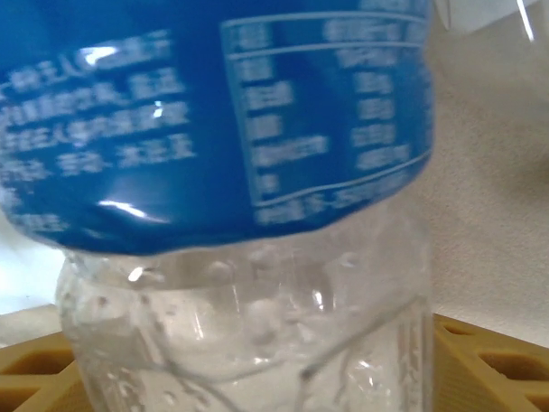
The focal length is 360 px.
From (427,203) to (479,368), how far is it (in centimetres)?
4.3

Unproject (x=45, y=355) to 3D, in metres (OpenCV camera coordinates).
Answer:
(-0.047, 0.030, 0.072)

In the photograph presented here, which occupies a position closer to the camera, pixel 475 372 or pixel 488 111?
pixel 475 372

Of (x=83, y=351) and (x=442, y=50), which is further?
(x=442, y=50)

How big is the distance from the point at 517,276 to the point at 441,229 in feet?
0.088

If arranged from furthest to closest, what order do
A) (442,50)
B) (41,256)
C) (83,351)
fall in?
(41,256) > (442,50) > (83,351)

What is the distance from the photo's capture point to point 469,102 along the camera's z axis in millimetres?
85

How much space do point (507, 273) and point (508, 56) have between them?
5.8cm

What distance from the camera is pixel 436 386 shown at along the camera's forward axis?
77 mm

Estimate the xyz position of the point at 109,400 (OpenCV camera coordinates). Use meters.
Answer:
(-0.029, 0.034, 0.063)

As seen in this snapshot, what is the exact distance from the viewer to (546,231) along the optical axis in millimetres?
94

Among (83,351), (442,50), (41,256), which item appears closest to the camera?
(83,351)

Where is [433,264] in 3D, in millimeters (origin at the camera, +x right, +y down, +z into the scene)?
(45, 16, 99)

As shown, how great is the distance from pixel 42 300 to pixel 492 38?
150 millimetres

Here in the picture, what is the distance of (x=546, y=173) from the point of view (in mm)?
89

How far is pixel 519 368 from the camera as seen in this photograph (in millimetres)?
71

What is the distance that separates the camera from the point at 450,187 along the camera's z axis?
9.3cm

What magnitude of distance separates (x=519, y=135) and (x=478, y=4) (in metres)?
0.032

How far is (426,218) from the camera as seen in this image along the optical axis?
9.5 centimetres

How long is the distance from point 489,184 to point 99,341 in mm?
95

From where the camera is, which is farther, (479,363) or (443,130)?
(443,130)

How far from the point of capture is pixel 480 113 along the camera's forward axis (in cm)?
8.6

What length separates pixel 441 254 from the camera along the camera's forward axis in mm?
98
